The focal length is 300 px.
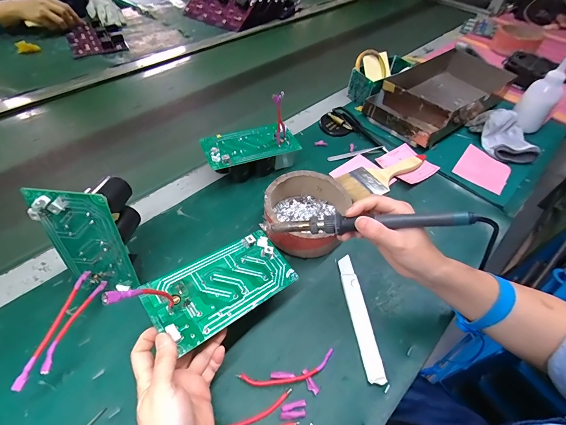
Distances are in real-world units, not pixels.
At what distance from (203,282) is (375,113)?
1.591 feet

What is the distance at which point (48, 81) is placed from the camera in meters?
0.73

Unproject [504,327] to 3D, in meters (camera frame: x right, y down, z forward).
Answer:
(0.241, 0.125, 0.322)

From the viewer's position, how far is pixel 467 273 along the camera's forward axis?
0.988 feet

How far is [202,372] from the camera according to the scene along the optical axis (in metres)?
0.29

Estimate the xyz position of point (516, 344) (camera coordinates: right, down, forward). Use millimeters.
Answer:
(253, 143, 321)

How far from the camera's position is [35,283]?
38.2cm

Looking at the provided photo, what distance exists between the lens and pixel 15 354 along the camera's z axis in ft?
1.08

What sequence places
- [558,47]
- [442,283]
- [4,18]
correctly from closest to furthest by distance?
[442,283], [4,18], [558,47]

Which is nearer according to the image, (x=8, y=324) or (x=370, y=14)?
(x=8, y=324)

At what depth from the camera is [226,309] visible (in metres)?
0.30

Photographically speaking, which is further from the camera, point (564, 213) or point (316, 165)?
point (564, 213)

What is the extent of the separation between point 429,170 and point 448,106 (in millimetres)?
281

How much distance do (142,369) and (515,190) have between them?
0.62 meters

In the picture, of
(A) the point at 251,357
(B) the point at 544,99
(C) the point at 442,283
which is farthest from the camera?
(B) the point at 544,99

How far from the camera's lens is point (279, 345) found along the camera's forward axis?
348 millimetres

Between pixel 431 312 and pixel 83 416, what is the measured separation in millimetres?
405

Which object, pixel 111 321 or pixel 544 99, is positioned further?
pixel 544 99

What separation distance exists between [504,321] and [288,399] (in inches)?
9.65

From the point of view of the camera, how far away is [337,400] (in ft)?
1.03

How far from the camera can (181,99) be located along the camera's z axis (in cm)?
68.3

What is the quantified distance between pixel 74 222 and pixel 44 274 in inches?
5.75

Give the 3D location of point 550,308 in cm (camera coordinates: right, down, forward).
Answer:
(27.7, 10.0, 30.6)
